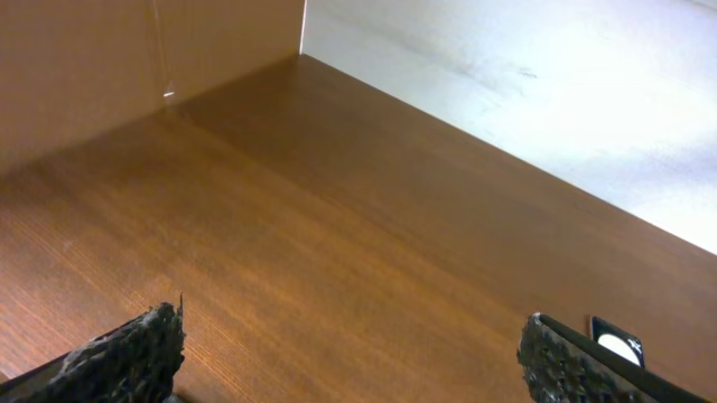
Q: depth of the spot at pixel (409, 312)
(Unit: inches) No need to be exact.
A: Roughly 18 in
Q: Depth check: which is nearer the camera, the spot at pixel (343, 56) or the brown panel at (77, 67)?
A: The brown panel at (77, 67)
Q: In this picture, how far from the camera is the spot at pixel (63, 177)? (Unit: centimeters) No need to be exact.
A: Roughly 48 cm
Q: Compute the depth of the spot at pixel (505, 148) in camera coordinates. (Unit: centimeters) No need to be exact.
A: Roughly 82 cm
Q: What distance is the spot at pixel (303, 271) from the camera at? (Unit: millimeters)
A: Roughly 467 mm
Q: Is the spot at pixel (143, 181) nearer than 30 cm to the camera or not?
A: No
